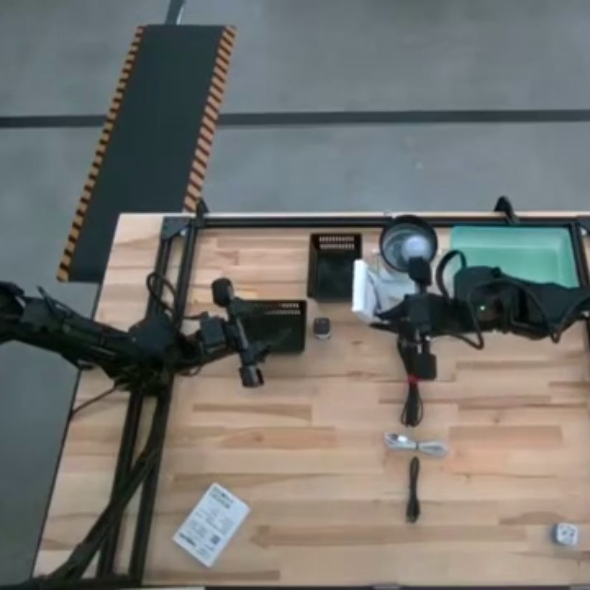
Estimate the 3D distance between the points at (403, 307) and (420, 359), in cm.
8.3
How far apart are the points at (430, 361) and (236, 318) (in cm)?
33.2
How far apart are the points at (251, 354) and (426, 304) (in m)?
0.299
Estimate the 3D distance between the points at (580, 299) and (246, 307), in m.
0.512
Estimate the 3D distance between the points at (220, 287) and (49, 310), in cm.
24.3
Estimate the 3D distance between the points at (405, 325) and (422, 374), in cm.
7.7
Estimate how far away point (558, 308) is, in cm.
72.2
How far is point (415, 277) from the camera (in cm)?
79.0
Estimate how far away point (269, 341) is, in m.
0.848
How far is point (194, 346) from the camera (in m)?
0.845
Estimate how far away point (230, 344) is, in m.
0.838
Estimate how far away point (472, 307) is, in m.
0.702
